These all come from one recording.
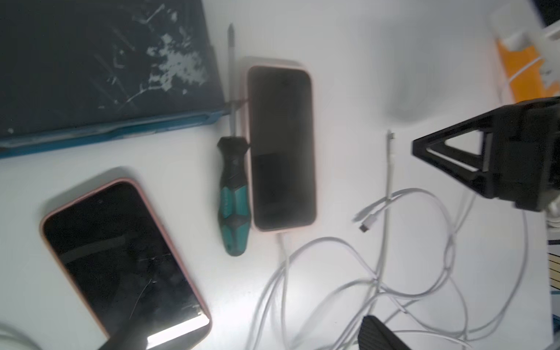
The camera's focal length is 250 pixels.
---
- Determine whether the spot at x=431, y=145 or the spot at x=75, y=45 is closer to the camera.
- The spot at x=75, y=45
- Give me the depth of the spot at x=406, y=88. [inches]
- 13.1 inches
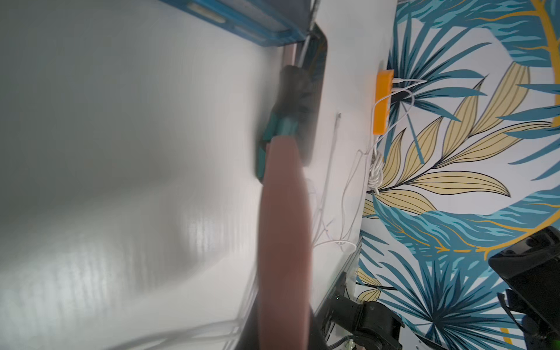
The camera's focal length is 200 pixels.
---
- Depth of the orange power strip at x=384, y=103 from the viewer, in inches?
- 20.8 inches
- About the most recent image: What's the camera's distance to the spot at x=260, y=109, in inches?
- 7.1 inches
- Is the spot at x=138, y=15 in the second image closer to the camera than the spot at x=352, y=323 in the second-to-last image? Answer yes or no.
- Yes
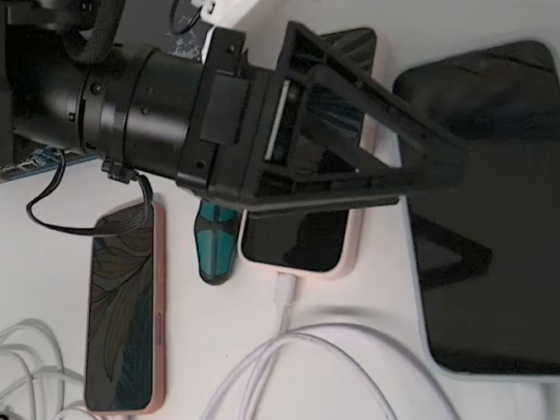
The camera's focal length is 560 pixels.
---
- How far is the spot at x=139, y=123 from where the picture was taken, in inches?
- 8.9 inches
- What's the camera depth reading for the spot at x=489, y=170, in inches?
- 12.6 inches
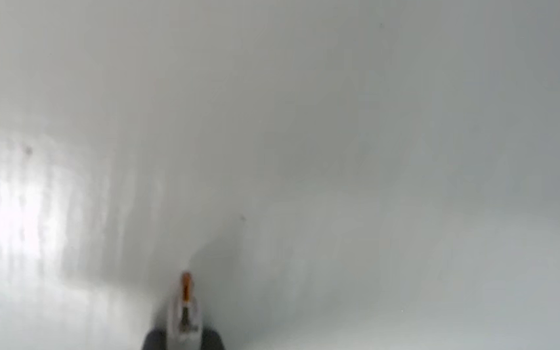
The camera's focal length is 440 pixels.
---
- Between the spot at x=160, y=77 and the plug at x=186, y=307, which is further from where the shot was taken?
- The plug at x=186, y=307
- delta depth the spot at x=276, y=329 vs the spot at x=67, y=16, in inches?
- 1.6 inches
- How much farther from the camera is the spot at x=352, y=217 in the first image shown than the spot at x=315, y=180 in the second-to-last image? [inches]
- 1.7 inches
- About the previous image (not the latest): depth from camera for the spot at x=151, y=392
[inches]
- 15.0 inches
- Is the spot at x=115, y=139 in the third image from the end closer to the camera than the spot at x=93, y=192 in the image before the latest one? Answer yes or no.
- Yes
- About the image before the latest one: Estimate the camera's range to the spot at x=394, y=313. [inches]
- 12.9 inches
